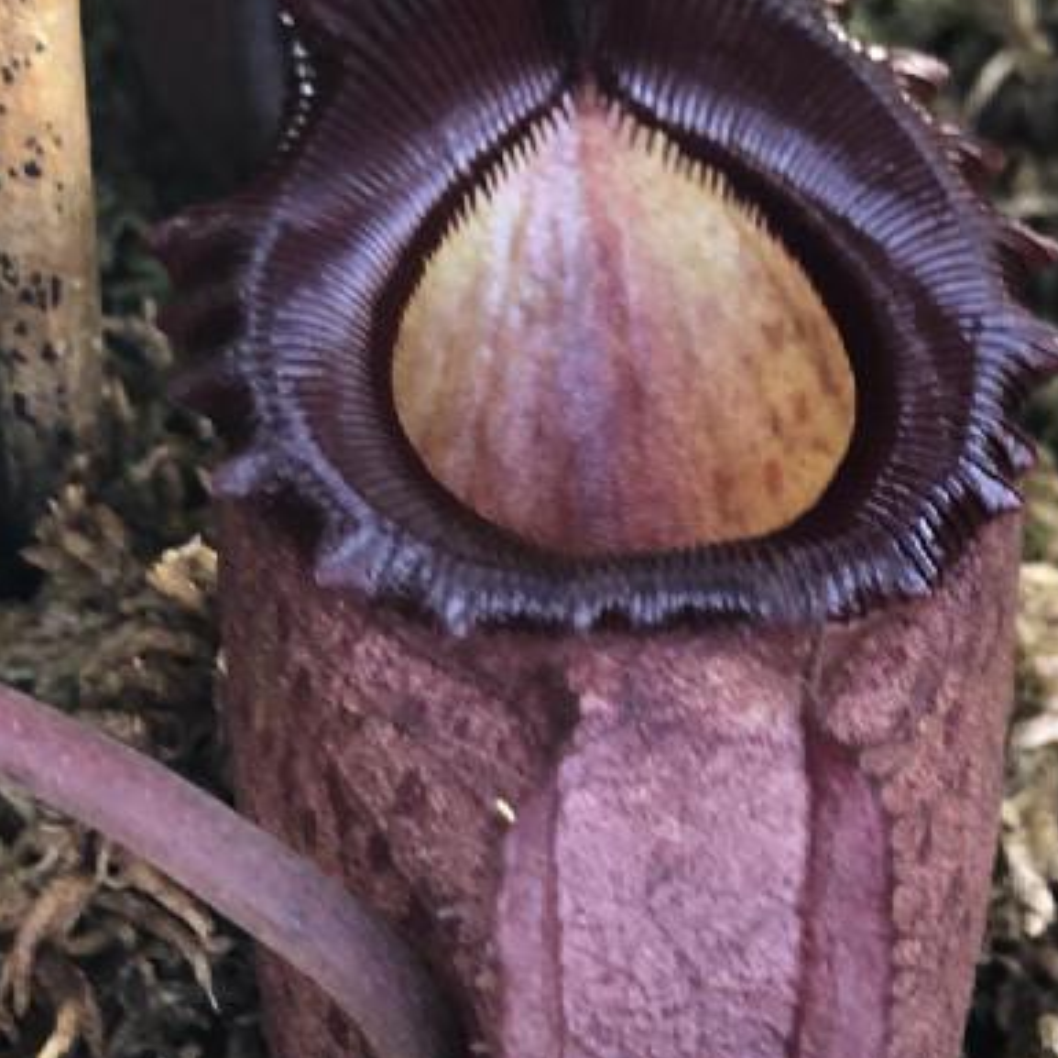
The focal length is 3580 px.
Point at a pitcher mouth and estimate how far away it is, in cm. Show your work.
Pixel: (724, 111)
Endpoints: (300, 83), (1020, 471)
Size in pixels = sqrt((1020 - 300)^2 + (471 - 83)^2) = 818 px
Real size: about 6.1 cm
Depth = focal length * real size / size in pixels = 3580 * 6.1 / 818 = 26.7 cm
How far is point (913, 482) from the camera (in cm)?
25.4
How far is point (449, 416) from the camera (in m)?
0.293
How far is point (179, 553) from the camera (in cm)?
30.2
